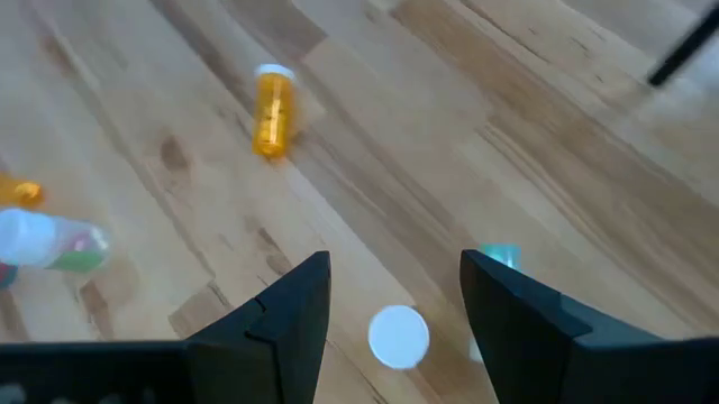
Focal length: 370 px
Copying the photo's arrangement of the white cap at <28, 230> and the orange bottle at <275, 111> onto a shelf, which side would the white cap at <28, 230> occupy, left or right?
Left
Which of the image's two halves, right or left, should you print if you want the white cap at <28, 230> out of the print?
Right
If paint floods the photo upward from the bottom, does the white cap at <28, 230> stay clear of it longer than the orange bottle at <275, 111>?
No
